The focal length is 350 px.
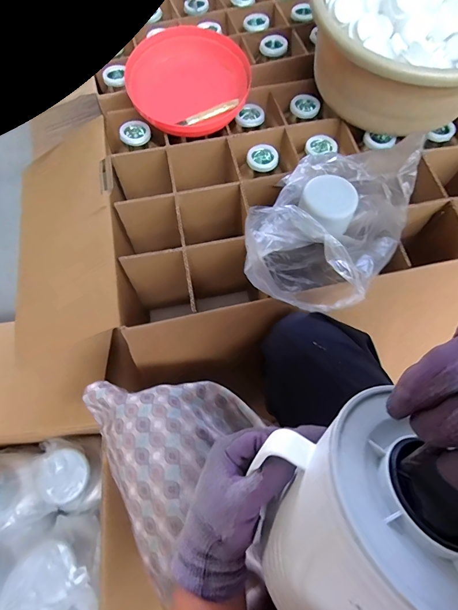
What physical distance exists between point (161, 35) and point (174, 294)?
513 mm

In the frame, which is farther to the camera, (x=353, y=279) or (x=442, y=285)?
(x=442, y=285)

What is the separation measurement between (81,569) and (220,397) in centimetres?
34.6

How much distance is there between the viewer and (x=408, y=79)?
0.52 meters

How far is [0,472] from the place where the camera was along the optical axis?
23.56 inches

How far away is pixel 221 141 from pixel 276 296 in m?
0.36

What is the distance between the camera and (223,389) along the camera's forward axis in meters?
0.48

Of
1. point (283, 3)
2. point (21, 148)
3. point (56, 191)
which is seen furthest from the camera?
point (21, 148)

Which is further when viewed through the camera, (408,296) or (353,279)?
(408,296)

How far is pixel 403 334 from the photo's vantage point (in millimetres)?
596

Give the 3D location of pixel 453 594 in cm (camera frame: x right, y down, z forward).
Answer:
(10.3, 13.3, 15.9)

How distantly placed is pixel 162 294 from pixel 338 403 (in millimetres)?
396

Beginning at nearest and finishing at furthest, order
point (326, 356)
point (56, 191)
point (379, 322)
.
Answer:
point (326, 356)
point (379, 322)
point (56, 191)

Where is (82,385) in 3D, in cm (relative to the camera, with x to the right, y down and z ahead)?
(-26.7, 14.7, 63.2)

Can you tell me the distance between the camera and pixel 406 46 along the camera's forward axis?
1.826ft

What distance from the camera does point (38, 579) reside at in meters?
0.49

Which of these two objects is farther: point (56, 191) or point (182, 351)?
point (56, 191)

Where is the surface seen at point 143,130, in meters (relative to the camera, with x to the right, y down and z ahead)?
(-0.170, -0.347, 0.688)

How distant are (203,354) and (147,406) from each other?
5.30 inches

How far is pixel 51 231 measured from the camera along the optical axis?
64.5 centimetres

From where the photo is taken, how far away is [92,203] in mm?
654

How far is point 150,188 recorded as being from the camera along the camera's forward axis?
0.71 metres

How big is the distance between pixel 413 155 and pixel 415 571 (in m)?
0.54
